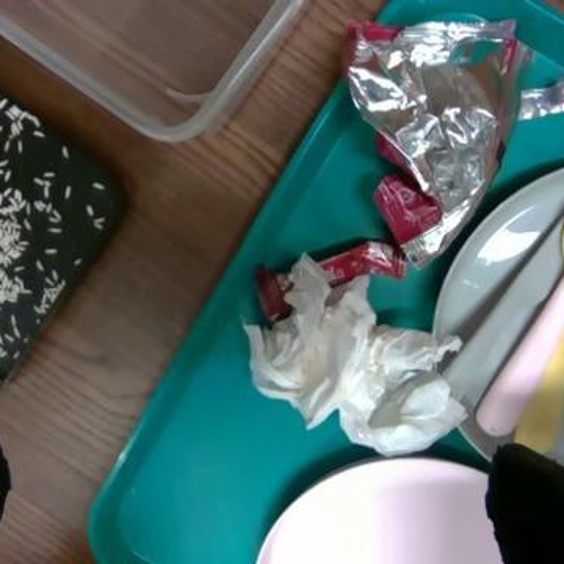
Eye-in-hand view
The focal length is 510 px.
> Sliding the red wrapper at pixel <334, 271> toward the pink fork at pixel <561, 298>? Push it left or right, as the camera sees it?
right
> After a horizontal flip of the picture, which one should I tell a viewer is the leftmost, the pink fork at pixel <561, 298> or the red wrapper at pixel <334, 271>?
the pink fork
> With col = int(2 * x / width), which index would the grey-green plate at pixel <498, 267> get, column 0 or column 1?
column 1
